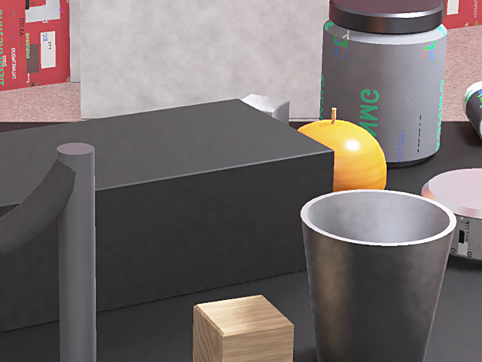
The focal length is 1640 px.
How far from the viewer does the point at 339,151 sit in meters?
1.016

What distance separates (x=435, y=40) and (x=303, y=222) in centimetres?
34.6

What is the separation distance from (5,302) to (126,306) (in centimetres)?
7.4

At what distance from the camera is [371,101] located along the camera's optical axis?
113.8 centimetres

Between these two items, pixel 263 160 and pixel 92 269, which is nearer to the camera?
pixel 92 269

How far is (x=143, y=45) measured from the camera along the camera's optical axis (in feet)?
13.158

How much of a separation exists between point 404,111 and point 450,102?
317.1 cm

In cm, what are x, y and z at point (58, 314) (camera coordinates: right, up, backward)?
(-10.1, -7.3, -90.2)

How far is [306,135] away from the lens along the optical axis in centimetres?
102.9

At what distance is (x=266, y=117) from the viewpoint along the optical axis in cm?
101.9

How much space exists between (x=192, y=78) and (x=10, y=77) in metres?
0.535

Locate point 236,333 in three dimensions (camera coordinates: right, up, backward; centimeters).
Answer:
(-0.2, -7.5, -80.6)

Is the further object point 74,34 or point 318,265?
point 74,34

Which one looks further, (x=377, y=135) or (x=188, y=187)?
(x=377, y=135)

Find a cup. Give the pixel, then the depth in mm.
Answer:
(375, 279), 809 mm

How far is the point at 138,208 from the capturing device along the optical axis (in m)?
0.907

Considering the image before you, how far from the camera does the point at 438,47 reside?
3.747 ft

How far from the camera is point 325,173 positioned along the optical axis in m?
0.965
